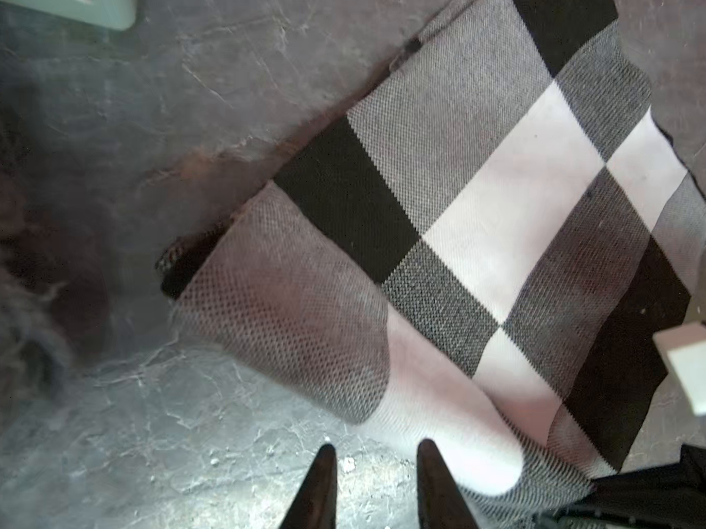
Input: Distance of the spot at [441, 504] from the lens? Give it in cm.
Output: about 7.0 centimetres
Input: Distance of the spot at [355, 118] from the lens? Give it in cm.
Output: about 19.6 centimetres
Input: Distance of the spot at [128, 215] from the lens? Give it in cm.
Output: about 16.0 centimetres
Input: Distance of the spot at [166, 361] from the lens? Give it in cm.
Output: about 16.1 centimetres
